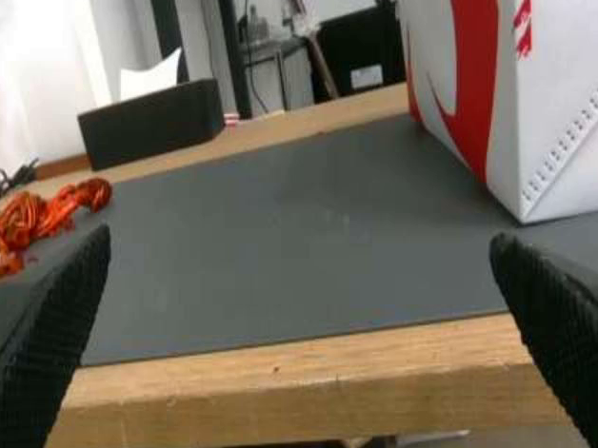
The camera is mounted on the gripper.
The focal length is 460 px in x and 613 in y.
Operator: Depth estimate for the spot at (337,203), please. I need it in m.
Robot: ~0.353 m
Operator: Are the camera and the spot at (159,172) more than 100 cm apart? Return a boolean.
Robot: false
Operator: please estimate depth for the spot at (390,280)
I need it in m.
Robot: ~0.239 m
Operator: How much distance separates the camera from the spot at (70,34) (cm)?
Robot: ~79.8 cm
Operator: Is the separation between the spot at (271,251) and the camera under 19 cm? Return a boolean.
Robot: false
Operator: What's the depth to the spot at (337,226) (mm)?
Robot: ~313 mm
